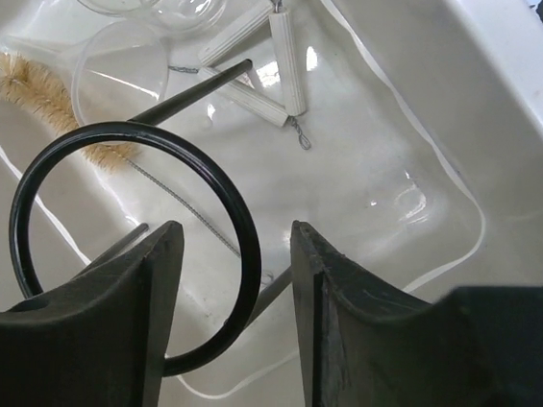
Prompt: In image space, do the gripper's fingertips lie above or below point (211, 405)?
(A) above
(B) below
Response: (A) above

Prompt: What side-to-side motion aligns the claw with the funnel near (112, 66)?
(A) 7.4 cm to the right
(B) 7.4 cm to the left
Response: (B) 7.4 cm to the left

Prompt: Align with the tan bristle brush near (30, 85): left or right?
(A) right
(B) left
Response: (B) left

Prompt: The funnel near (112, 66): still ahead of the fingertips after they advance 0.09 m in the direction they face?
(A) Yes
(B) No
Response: (A) Yes

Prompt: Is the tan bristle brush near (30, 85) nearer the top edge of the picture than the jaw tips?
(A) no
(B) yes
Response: (B) yes

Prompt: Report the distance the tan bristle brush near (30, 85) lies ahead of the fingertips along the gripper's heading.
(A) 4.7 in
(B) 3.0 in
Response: (A) 4.7 in

